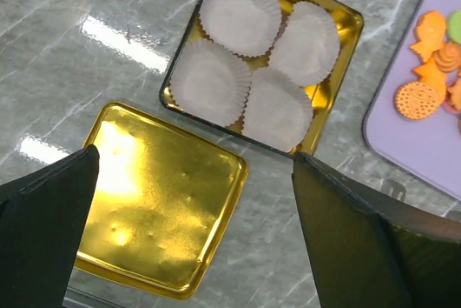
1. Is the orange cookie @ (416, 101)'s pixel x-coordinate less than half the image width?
No
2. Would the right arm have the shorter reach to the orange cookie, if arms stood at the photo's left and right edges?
Yes
